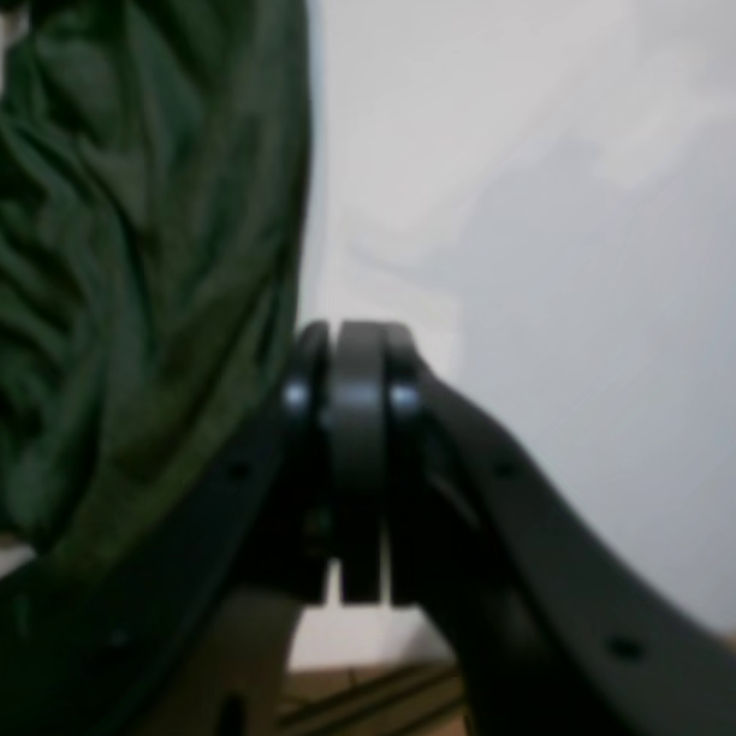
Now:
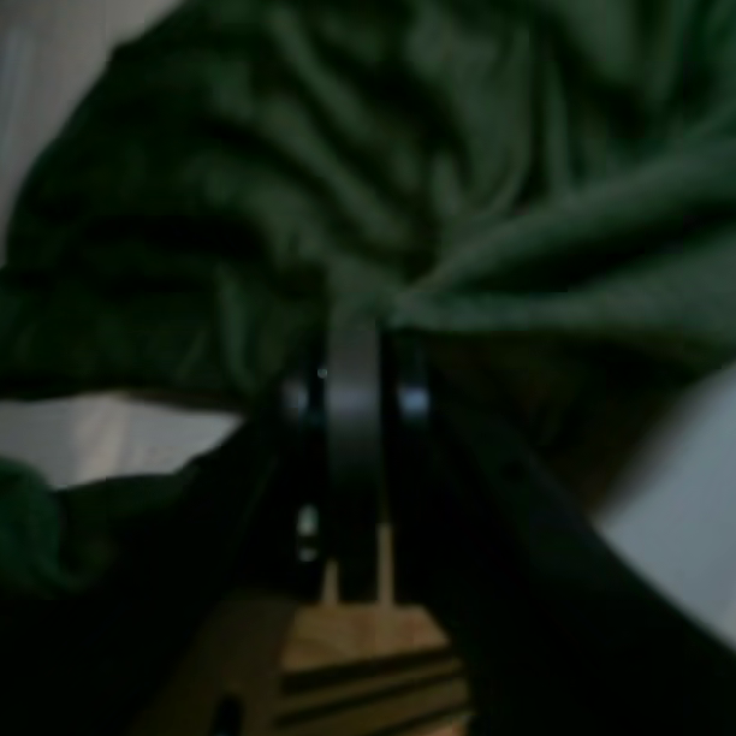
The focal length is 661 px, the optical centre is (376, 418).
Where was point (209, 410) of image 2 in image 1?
[17, 544]
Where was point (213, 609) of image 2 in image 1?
on the gripper
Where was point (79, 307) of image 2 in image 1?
out of view
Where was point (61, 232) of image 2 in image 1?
out of view
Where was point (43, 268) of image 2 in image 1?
out of view
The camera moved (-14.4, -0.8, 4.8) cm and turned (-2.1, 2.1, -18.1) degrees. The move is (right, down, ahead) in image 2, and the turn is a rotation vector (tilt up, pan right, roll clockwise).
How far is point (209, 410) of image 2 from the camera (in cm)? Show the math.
Same point in image 1: (17, 544)
Lens distortion: small
With the camera's turn undone = (17, 544) rotated by (2.1, -2.1, 18.1) degrees = (-32, 398)
Shift in x = -32 − 209 = -241 px
Pixels from centre = -32 − 376 = -408 px
Depth = (focal length × move right − pixels from centre × move ahead) ÷ shift = (661 × (-14.4) − (-408) × 4.8) ÷ (-241) = (-9518.4 − (-1958.4)) ÷ (-241) = -7560 ÷ (-241) = 31.4 cm
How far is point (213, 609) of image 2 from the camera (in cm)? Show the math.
Same point in image 1: it moves with the camera, so can't triangulate
Depth ≈ 6.3 cm
